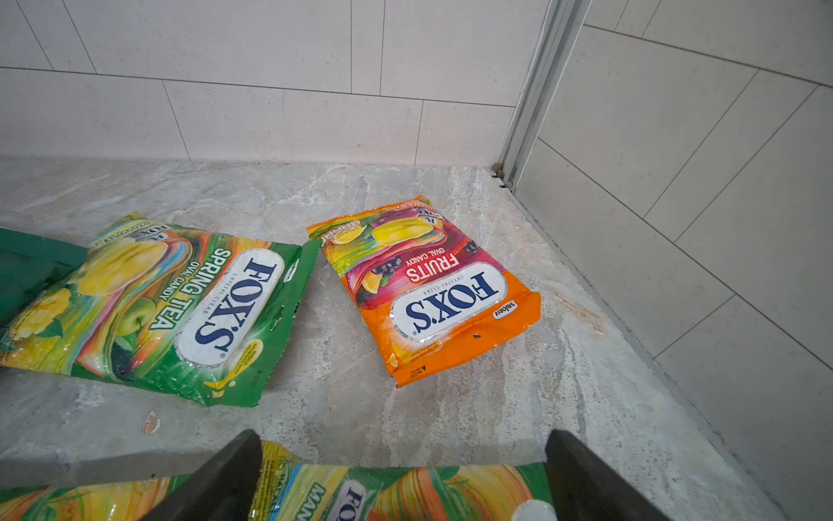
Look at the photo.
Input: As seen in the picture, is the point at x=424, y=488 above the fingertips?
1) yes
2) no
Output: 2)
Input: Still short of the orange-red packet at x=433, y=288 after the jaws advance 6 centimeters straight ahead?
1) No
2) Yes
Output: 2)
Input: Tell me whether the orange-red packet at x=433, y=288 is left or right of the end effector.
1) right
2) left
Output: 1)
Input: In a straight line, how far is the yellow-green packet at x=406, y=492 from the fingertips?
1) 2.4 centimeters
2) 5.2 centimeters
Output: 2)
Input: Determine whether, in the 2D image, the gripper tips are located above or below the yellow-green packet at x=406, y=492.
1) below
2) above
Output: 2)
